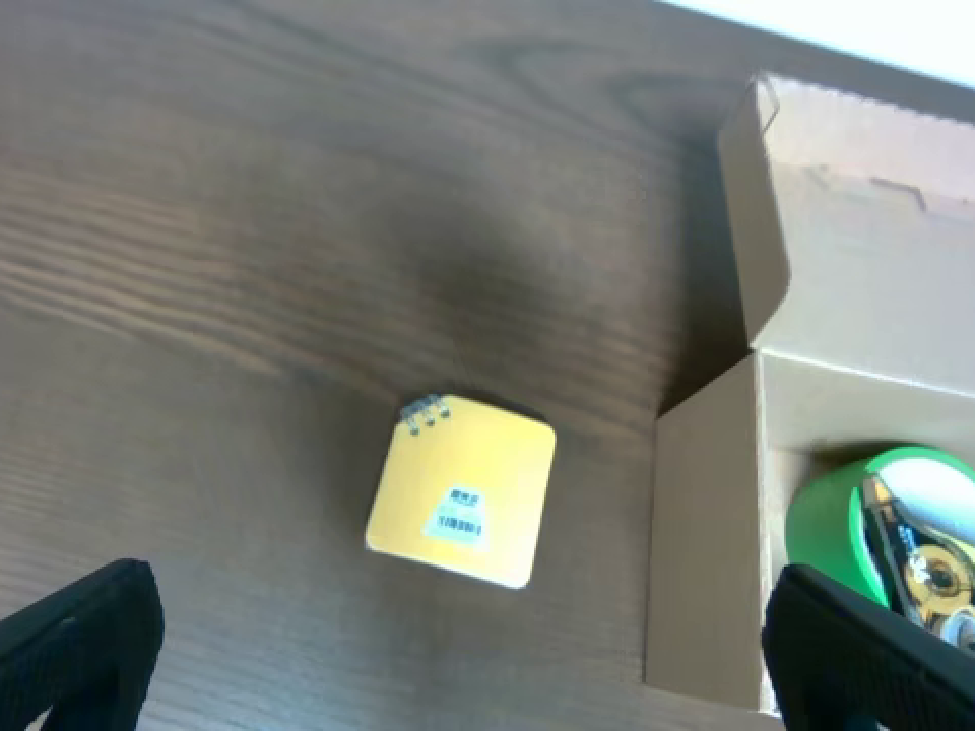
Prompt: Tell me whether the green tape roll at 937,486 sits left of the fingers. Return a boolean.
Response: False

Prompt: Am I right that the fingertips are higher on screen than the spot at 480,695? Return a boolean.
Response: True.

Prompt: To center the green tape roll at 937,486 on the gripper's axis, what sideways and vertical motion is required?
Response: 232 millimeters right; 119 millimeters down.

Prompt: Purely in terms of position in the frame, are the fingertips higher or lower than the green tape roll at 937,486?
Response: Lower.

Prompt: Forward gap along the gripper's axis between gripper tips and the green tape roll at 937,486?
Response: 188 millimeters.

